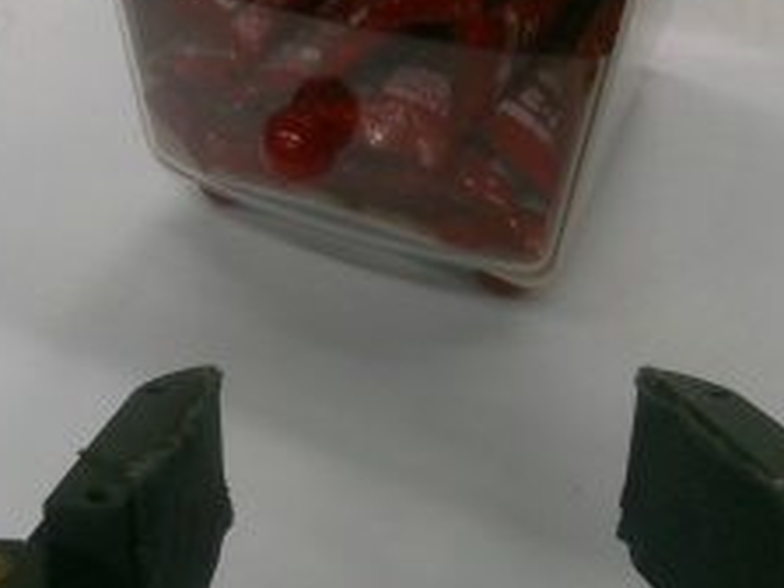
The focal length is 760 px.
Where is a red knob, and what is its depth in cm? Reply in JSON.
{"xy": [306, 131], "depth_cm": 16.8}
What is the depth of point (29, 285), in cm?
22.2
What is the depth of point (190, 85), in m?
0.20
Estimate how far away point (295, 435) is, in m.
0.19
